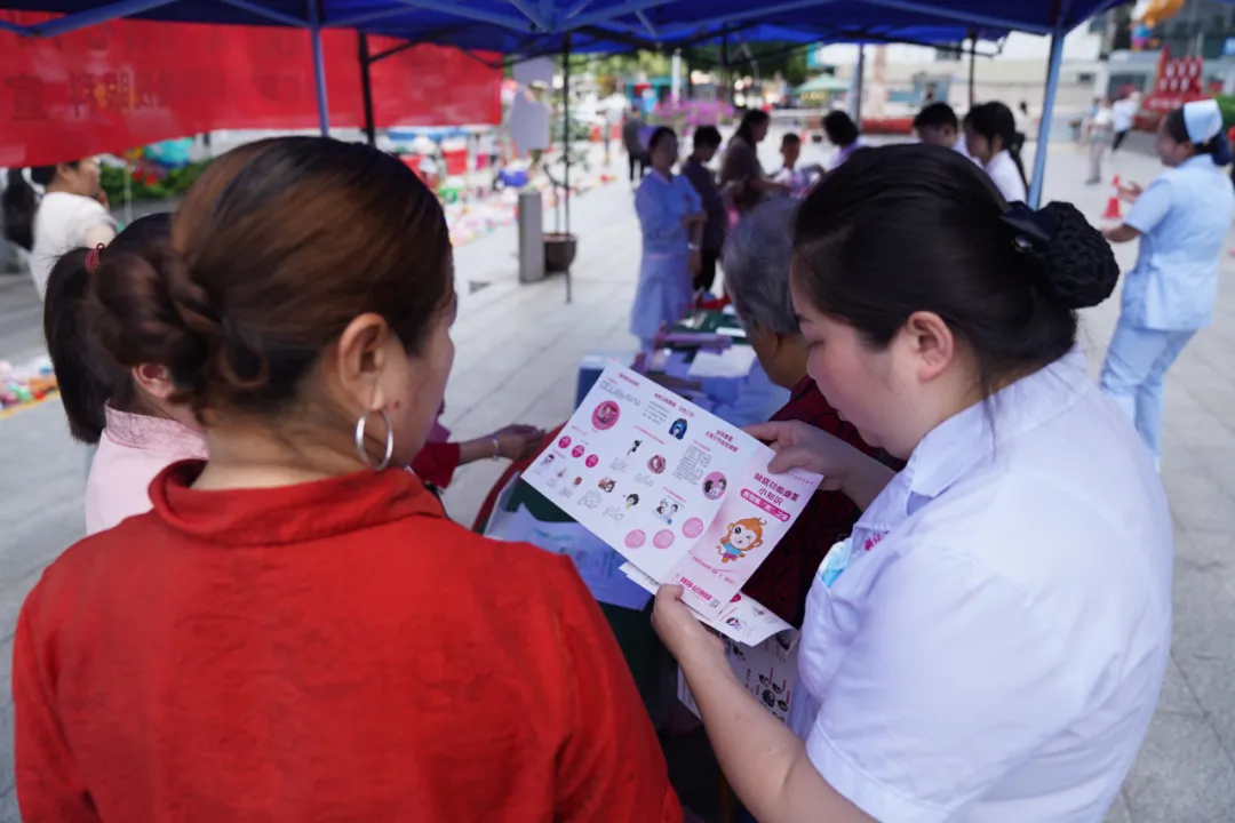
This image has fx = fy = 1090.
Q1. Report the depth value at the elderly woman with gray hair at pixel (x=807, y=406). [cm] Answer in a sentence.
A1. The camera is separated from the elderly woman with gray hair at pixel (x=807, y=406) by 169.0 cm.

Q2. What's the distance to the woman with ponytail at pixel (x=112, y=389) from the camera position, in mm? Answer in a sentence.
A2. The woman with ponytail at pixel (x=112, y=389) sits 1640 mm from the camera.

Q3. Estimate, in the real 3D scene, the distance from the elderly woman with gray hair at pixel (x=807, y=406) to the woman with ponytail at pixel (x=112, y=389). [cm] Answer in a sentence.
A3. The distance separating the elderly woman with gray hair at pixel (x=807, y=406) and the woman with ponytail at pixel (x=112, y=389) is roughly 105.8 cm.

